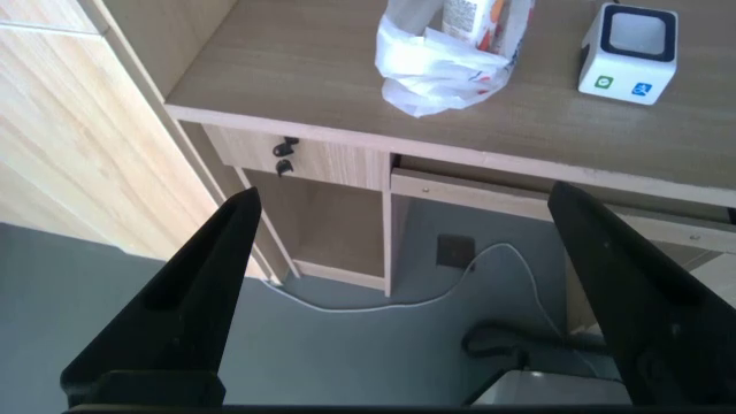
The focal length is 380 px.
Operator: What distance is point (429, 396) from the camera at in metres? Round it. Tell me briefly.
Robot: The distance from the camera to point (429, 396) is 0.99 m.
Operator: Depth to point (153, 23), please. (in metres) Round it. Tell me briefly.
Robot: The range from the camera to point (153, 23) is 0.50 m.
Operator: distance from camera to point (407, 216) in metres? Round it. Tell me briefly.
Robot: The image puts point (407, 216) at a depth of 1.25 m.
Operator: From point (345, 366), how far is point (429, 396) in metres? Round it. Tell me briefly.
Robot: Straight-line distance, point (345, 366) to point (429, 396): 0.23 m.
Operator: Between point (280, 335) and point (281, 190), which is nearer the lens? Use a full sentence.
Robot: Of point (281, 190) and point (280, 335), the camera is closer to point (281, 190).
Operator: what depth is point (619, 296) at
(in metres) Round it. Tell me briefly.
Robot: Looking through the camera, point (619, 296) is about 0.10 m away.
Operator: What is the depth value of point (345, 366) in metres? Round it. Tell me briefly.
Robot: Point (345, 366) lies at roughly 1.03 m from the camera.
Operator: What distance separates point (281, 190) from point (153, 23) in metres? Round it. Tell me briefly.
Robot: The 3D distance between point (281, 190) and point (153, 23) comes to 0.43 m.
